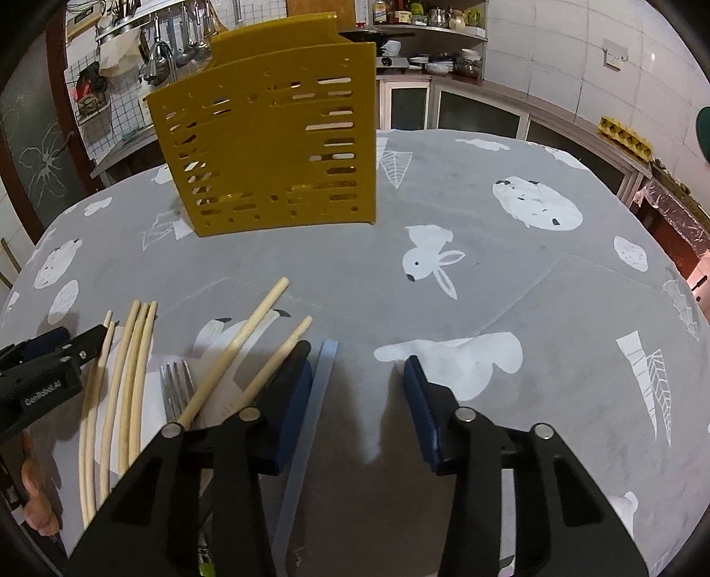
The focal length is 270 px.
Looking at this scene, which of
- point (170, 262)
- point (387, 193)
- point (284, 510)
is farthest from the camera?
point (387, 193)

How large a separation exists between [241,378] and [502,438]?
0.117 meters

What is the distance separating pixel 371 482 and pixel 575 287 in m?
0.183

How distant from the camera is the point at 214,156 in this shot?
0.498 feet

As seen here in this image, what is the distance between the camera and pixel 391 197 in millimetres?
218

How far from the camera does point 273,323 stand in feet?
0.473

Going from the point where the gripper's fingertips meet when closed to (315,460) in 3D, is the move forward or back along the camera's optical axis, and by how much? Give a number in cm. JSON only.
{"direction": "back", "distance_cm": 3.0}

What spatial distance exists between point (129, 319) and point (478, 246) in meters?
0.256

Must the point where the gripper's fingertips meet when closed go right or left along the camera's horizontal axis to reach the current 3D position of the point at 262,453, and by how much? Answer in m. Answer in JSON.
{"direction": "left", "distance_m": 0.027}

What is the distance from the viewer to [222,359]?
0.128 m

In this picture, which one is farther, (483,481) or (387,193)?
(387,193)

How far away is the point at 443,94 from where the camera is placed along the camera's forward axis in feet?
3.440

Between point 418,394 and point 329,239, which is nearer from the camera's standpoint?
point 418,394

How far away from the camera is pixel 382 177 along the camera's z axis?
238 millimetres

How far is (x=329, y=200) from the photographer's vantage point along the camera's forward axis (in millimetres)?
186

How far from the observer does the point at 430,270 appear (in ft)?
0.542

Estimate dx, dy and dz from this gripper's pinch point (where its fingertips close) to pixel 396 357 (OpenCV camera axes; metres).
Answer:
(0.019, -0.004, 0.001)

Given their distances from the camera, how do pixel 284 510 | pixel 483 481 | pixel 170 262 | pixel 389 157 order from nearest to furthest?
pixel 483 481
pixel 284 510
pixel 170 262
pixel 389 157

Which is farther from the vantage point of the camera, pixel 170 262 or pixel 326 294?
pixel 170 262

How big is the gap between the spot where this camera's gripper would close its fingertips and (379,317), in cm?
3.0

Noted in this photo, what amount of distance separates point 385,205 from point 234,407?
17.7cm

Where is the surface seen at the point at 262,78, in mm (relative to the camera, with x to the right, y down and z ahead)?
(-54, -123, 116)

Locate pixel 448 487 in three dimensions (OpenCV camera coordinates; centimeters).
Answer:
(3.9, 8.2, 8.9)

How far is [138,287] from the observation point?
0.166m

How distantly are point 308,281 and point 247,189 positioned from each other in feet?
0.272

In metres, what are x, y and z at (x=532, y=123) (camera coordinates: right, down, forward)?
(0.713, -0.679, 0.779)

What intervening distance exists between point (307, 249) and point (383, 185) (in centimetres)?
10.0
